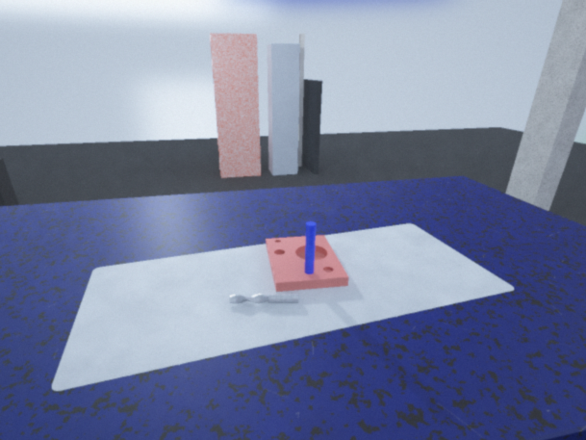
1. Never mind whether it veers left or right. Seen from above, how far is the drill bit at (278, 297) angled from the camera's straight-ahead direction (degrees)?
87 deg.
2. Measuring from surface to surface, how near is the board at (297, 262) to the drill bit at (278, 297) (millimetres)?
15mm.
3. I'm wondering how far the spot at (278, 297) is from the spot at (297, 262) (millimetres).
74mm.
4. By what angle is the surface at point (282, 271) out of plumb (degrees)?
90 deg.
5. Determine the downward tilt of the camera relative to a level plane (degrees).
23 deg.
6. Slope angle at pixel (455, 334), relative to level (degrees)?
0 deg.
